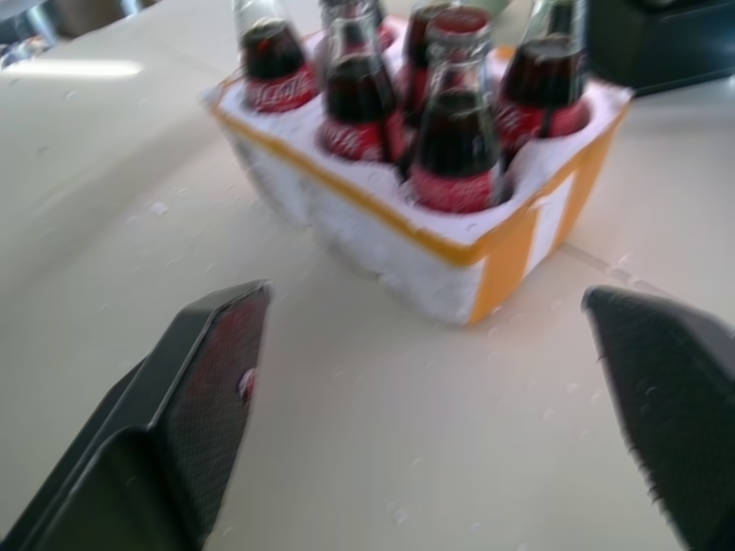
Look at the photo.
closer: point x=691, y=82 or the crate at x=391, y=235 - the crate at x=391, y=235
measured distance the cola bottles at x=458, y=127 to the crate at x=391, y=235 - 2.7 in
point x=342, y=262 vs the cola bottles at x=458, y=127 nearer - the cola bottles at x=458, y=127
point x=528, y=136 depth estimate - 10.1 in
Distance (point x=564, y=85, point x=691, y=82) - 13.5 in
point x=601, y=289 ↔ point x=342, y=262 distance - 10.4 in
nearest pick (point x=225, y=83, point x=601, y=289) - point x=601, y=289
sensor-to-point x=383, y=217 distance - 9.6 in
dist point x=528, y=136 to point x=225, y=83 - 8.7 in
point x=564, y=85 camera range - 9.5 in
